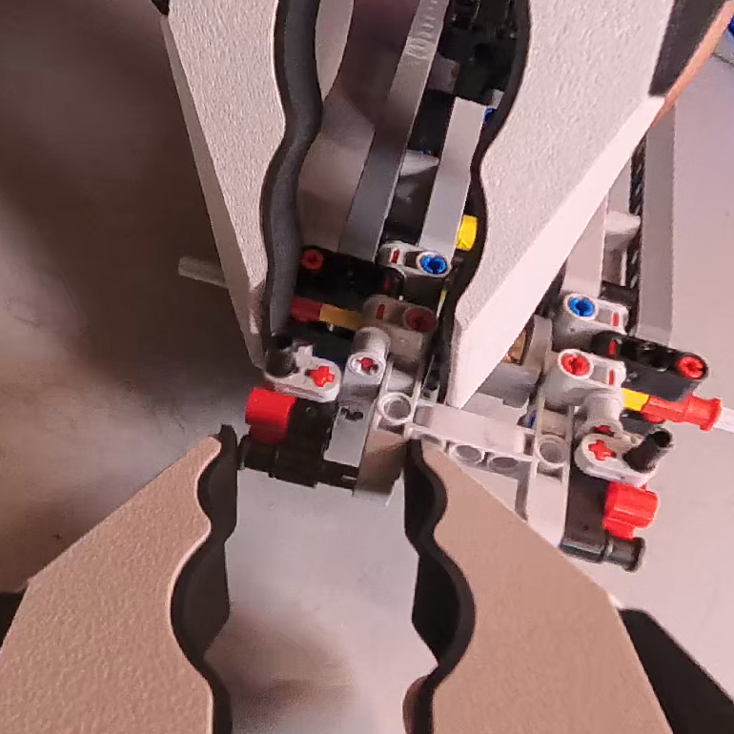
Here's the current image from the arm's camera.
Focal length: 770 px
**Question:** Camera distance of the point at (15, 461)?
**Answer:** ~15.5 cm

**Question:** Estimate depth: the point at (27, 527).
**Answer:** ~14.8 cm

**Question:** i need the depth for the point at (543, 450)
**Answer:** ~15.4 cm

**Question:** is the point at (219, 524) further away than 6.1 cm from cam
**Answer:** yes

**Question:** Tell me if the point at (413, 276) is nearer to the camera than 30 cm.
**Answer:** yes

